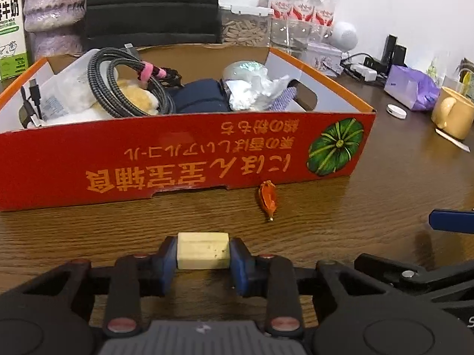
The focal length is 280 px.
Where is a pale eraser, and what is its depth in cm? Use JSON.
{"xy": [202, 255], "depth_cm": 15.0}
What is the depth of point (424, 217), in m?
0.209
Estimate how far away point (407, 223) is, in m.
0.203
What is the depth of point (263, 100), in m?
0.234
